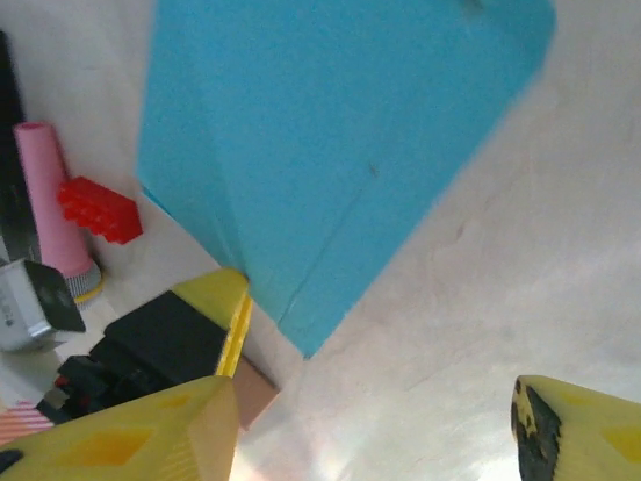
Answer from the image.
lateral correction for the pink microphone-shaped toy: left
